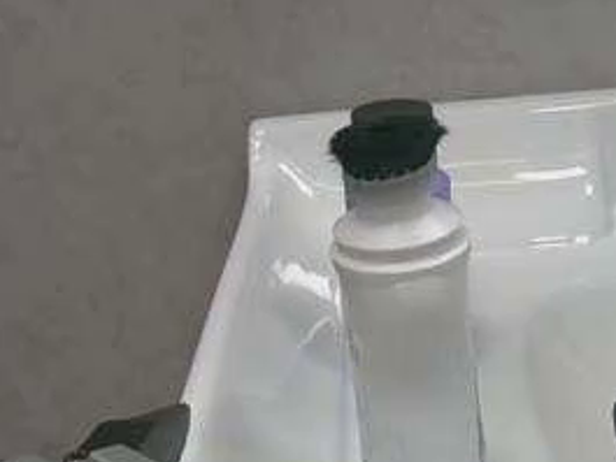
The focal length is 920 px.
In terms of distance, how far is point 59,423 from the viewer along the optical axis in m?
0.673

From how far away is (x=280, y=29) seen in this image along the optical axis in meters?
0.562

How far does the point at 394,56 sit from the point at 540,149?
10.8cm

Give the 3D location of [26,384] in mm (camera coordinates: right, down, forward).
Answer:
(-200, 109, 665)

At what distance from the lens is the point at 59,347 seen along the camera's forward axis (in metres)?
0.653

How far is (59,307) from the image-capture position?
0.641 meters

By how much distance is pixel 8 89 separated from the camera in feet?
1.901

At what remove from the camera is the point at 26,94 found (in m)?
0.580

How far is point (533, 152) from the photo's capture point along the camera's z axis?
553 millimetres

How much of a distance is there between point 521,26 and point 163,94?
22.8 cm

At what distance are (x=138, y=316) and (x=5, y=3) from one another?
22.5 centimetres

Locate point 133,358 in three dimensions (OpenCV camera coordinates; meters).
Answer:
(-0.123, 0.090, 0.657)

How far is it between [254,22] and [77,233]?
0.611ft

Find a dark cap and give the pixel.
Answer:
[389,140]

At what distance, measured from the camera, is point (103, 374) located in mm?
662
